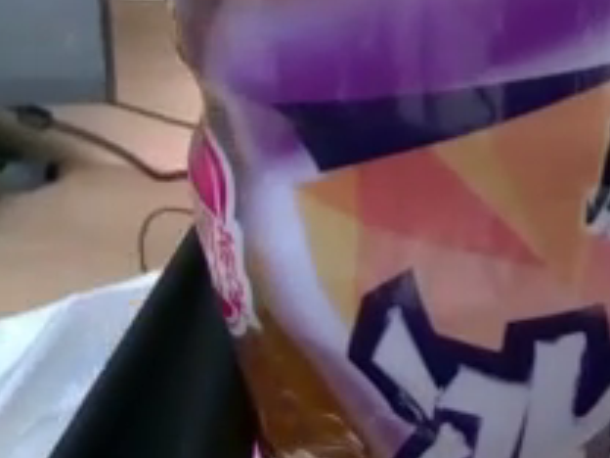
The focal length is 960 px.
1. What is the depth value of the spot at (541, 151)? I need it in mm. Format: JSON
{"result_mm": 64}
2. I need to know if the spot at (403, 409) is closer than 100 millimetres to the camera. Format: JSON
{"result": true}
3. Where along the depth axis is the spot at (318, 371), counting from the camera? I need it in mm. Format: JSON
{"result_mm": 80}
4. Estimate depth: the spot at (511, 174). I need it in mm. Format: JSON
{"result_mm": 65}
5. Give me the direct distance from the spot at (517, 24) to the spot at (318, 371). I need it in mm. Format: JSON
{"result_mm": 34}
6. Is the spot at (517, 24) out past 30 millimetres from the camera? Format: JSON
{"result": true}
